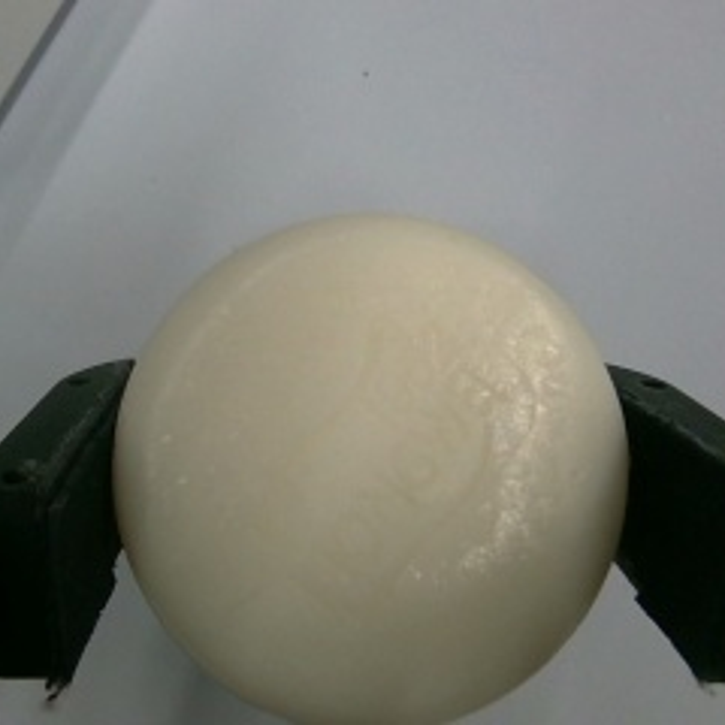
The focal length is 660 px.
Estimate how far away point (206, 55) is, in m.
0.153
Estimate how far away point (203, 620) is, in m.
0.071
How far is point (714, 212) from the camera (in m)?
0.148
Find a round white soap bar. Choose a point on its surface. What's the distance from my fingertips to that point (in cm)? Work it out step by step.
Where the fingertips would meet: pixel (355, 406), depth ≈ 11.4 cm
Round white soap bar: pixel (373, 475), depth ≈ 7.1 cm
Forward = object depth - fingertip depth = 7.1 - 11.4 = -4.3 cm
Right of the fingertips ≈ -0.2 cm
Down from the fingertips ≈ 0.5 cm
Total distance = √(forward² + right² + down²) = √((-4.3)² + (-0.2)² + 0.5²) = 4.3 cm
